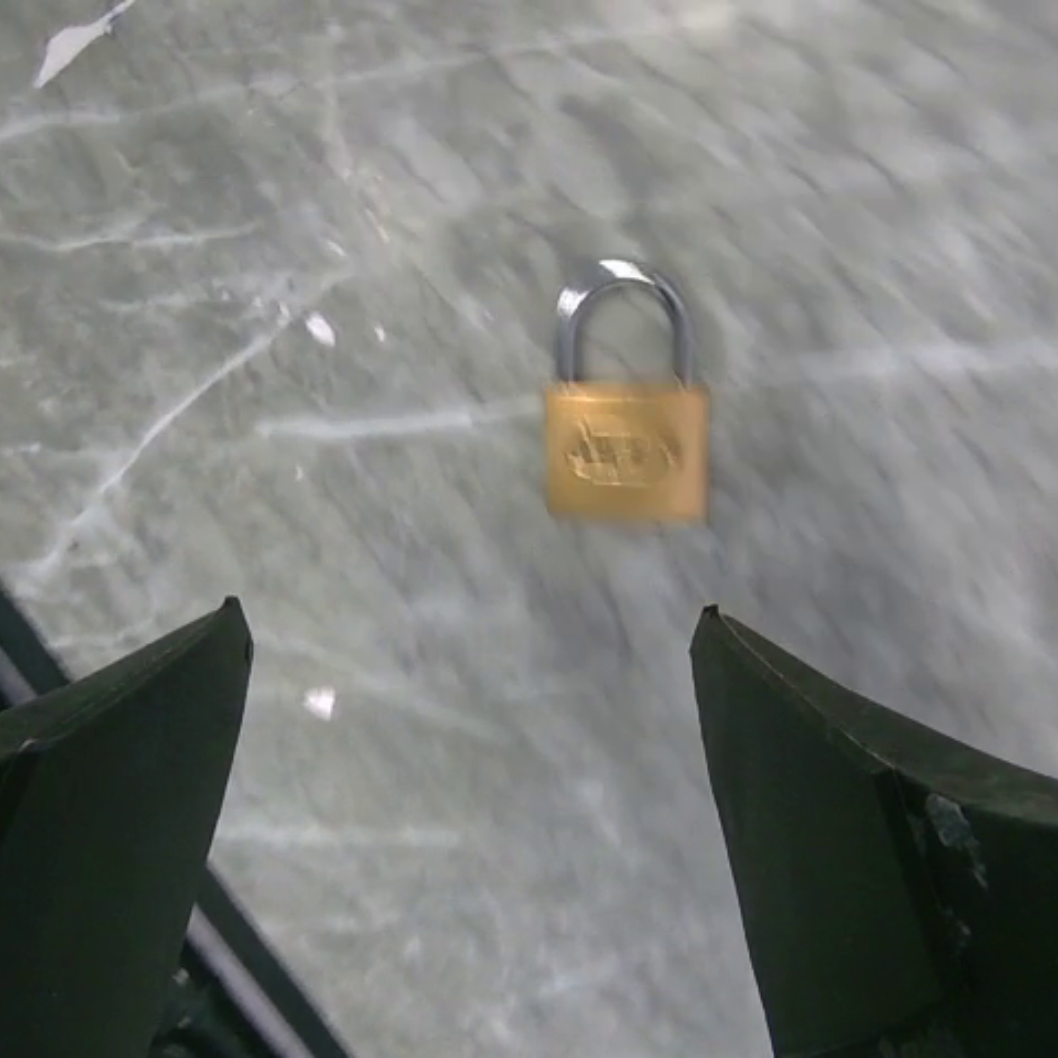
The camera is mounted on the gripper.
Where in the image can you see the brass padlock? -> (624, 452)
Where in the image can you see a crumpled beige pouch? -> Not in frame.
